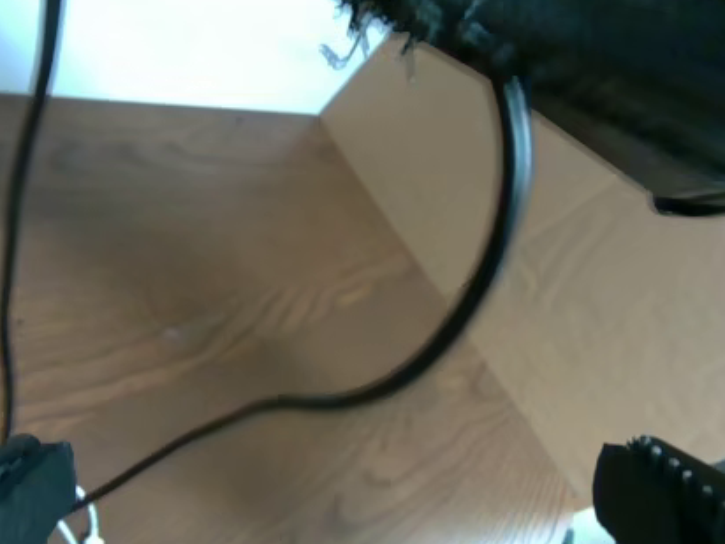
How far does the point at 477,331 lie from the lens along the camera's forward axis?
985 millimetres

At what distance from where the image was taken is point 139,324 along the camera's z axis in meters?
0.539

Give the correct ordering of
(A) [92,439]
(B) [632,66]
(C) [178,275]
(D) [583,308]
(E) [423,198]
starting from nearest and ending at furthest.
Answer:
1. (B) [632,66]
2. (A) [92,439]
3. (C) [178,275]
4. (D) [583,308]
5. (E) [423,198]

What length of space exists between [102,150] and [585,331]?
72.4cm

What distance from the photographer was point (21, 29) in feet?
1.705

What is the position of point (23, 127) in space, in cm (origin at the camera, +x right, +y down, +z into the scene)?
(-34.7, -14.8, 56.6)

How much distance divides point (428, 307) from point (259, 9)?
51.8 centimetres

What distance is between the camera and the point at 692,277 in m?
0.805

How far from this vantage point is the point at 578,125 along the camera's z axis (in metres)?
0.094

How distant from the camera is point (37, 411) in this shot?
1.410 feet

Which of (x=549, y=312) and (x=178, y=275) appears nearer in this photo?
(x=178, y=275)

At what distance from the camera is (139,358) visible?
0.520 m

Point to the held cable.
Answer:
(476, 284)

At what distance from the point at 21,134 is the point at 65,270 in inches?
6.39

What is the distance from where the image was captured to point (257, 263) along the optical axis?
71.2 centimetres

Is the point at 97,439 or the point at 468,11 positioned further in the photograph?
the point at 97,439

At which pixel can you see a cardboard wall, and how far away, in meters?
[687,317], 0.819 meters

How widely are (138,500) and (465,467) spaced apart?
0.467 meters

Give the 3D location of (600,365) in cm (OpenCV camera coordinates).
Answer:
(36.5, 14.3, 89.2)
